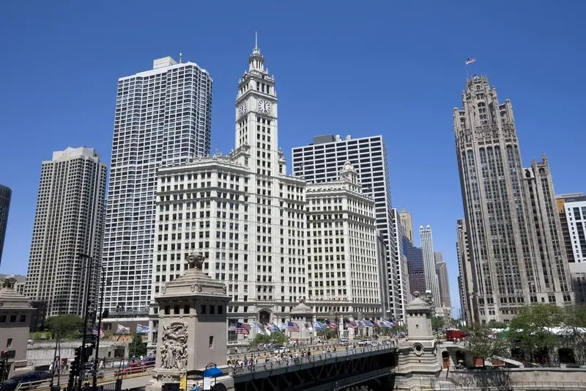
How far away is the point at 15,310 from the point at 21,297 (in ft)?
6.04

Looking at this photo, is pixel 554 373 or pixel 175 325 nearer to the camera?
pixel 175 325

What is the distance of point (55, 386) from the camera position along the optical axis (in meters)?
40.2

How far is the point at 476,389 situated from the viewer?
79.2 m

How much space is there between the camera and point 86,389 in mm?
37562

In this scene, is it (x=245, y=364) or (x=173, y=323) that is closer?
(x=173, y=323)

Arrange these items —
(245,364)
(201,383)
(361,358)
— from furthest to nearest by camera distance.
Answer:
(361,358) → (245,364) → (201,383)

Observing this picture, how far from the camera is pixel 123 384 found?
42.8 metres

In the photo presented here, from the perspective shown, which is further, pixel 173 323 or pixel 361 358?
pixel 361 358

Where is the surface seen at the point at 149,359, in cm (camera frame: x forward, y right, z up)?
(6538, -2089, -2370)

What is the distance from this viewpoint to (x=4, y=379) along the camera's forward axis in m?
41.9

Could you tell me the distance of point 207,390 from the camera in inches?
1389

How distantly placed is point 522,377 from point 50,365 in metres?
76.3

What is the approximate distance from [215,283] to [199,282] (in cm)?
197

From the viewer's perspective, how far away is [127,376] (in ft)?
154

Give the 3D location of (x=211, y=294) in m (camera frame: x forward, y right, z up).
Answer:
(38.88, -7.05, -8.53)

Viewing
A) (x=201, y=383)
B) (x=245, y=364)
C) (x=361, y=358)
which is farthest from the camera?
(x=361, y=358)

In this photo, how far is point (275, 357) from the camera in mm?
62781

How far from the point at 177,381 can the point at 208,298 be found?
6.80 meters

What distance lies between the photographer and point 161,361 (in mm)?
37875

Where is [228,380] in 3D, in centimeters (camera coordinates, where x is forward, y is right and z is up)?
(3838, -552, -1572)

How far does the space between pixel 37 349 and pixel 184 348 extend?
5717cm

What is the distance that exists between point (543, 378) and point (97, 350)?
7380cm
